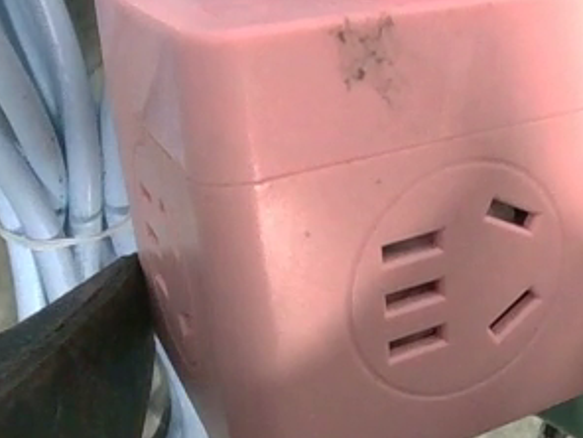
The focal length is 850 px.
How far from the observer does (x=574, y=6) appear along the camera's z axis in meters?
0.09

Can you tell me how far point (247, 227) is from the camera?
91mm

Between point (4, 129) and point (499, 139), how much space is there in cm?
12.5

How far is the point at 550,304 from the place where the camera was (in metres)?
0.11

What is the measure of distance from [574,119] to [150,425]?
174 mm

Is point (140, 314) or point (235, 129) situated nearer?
point (235, 129)

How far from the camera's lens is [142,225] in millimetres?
124

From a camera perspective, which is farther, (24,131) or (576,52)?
(24,131)

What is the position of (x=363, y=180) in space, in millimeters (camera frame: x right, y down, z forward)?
(8, -4, 93)

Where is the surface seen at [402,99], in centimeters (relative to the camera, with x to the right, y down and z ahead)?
(1.2, -1.3, 9.1)

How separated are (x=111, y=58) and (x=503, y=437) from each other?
9.70 inches

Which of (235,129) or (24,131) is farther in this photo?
(24,131)

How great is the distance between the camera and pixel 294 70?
8.7cm

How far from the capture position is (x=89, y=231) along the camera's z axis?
0.20 m

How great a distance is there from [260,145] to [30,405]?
0.04m

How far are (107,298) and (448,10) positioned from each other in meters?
0.07

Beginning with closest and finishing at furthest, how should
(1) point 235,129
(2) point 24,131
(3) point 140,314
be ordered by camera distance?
(1) point 235,129
(3) point 140,314
(2) point 24,131

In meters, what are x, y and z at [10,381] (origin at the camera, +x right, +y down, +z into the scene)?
(-0.030, 0.017, 0.097)

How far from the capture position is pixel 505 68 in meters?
0.09

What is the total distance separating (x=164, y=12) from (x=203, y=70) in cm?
1.5

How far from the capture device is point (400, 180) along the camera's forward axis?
0.09 metres

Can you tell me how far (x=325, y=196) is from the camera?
0.302 feet

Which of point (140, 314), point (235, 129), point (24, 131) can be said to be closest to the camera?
point (235, 129)
